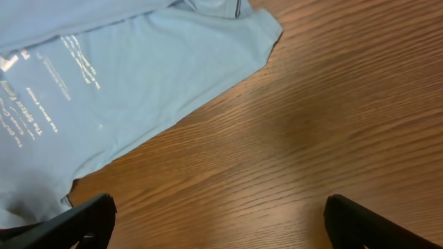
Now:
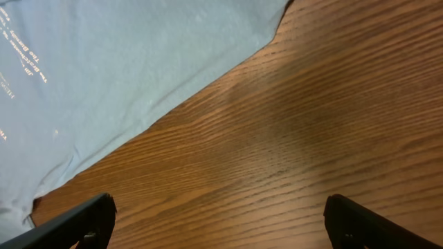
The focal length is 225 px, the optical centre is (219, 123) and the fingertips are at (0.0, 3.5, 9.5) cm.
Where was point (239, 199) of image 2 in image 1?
[239, 178]
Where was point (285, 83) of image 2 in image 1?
[273, 94]
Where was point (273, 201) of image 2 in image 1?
[265, 178]
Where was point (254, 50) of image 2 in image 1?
[253, 71]
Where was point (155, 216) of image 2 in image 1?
[174, 195]
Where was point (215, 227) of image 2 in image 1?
[221, 201]
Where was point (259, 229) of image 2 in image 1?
[255, 201]
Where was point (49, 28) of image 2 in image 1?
[108, 50]
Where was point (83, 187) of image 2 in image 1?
[117, 172]
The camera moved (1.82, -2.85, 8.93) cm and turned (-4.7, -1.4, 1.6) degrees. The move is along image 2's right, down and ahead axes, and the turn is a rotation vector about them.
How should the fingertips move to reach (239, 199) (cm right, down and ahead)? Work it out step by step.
Same point in image 1: (239, 178)
Lens distortion: small
With the camera's turn undone = (239, 178) rotated by (4.7, 1.4, -1.6) degrees = (245, 158)
Shift in y = 158 - 199 = -41 px
Pixels from centre = 158 - 123 = 35 px
Depth = (focal length · move down - pixels from centre · move ahead) / shift = (225 · (-2.85) - 35 · 8.93) / (-41) = (-641.25 - 312.55) / (-41) = -953.8 / (-41) = 23.3 cm
Right of the camera = (x - centre x) · depth / focal length = (239 - 219) · 23.3 / 225 = 2.1 cm
Down from the camera = (y - centre y) · depth / focal length = (199 - 123) · 23.3 / 225 = 7.9 cm
Offset = (right, down, depth) - fingertips = (2.1, 7.9, 23.3) - (0.0, 3.5, 9.5) = (2.1, 4.4, 13.8) cm
Between the fingers? no
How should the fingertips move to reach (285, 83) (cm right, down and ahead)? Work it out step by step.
Same point in image 1: (273, 94)
Lens distortion: small, but the shift is too small to rely on once the turn is undone
Estimated depth ≈ 18.8 cm
Right of the camera = (x - centre x) · depth / focal length = (285 - 219) · 18.8 / 225 = 5.5 cm
Down from the camera = (y - centre y) · depth / focal length = (83 - 123) · 18.8 / 225 = -3.3 cm
Offset = (right, down, depth) - fingertips = (5.5, -3.3, 18.8) - (0.0, 3.5, 9.5) = (5.5, -6.8, 9.3) cm
Between the fingers? no
